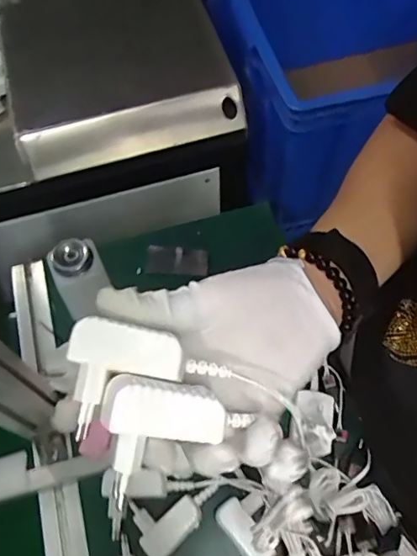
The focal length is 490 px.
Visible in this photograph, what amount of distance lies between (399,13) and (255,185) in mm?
587

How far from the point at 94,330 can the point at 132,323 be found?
1.9 cm

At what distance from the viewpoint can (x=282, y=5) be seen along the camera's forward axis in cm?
89.7

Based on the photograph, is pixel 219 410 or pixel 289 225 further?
pixel 289 225

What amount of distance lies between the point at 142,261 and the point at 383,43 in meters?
0.83

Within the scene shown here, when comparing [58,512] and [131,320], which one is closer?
[131,320]

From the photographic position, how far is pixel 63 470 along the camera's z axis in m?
0.47

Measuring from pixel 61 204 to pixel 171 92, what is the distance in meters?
1.25

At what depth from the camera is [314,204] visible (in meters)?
0.79

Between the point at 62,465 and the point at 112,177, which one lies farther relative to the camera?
the point at 112,177

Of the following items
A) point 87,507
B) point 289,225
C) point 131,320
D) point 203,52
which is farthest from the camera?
point 203,52

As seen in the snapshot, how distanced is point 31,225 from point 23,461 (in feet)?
1.07

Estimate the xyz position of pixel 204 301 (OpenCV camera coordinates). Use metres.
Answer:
(-0.002, 0.013, 0.262)

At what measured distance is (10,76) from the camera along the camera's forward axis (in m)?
0.65

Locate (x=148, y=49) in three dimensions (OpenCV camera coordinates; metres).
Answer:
(-0.195, -0.735, 1.594)

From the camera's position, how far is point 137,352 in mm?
239

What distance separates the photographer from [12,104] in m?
0.63

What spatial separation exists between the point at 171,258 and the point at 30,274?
0.577 ft

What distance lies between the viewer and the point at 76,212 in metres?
0.68

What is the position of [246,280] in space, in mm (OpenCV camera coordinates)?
(21, 2, 268)

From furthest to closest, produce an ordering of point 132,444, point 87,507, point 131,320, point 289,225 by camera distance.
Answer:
point 289,225 → point 87,507 → point 131,320 → point 132,444

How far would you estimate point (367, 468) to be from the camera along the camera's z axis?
0.47 meters

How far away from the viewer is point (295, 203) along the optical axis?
0.80 m
